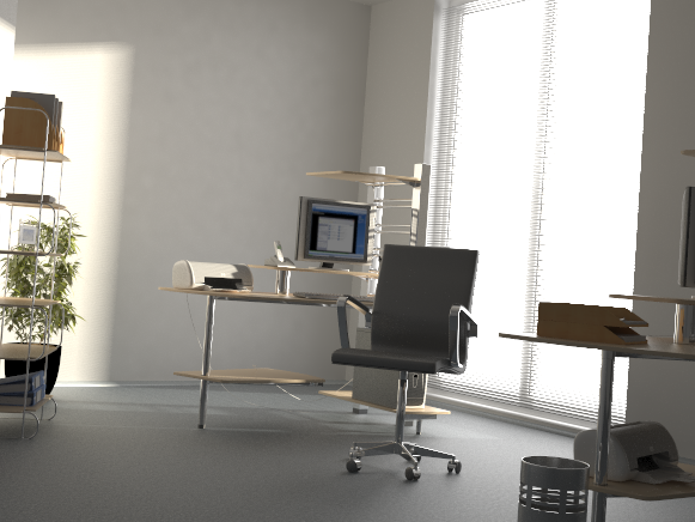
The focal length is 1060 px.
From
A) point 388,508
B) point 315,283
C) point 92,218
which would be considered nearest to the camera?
point 388,508

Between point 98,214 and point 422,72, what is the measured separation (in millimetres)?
2549

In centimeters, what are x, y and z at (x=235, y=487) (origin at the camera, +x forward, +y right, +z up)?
(432, -45, -91)

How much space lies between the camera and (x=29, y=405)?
5199mm

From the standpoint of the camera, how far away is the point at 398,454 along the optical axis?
493 cm

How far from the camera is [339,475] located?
4703mm

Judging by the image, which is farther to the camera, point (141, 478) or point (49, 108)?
point (49, 108)

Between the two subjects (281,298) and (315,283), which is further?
(315,283)

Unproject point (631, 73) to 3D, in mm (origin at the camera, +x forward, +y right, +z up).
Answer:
(6375, 1717, 1134)

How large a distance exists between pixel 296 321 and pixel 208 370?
2.37 meters

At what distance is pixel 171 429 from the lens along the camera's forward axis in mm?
5633

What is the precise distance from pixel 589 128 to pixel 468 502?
2942mm

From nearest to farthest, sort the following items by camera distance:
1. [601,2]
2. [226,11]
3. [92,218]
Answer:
[601,2]
[92,218]
[226,11]

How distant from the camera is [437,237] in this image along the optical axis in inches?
305

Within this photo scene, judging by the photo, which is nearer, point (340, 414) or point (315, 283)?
point (340, 414)

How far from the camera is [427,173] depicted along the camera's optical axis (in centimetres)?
635

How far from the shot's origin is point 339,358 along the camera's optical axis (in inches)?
187

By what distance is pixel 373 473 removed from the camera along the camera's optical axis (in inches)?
189

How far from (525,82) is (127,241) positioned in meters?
2.92

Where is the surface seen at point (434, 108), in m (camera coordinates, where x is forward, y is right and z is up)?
(7.73, 0.64, 1.12)

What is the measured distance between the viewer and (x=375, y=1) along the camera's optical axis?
821cm

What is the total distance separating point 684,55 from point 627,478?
3.14 meters

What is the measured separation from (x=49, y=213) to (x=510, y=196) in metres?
3.07
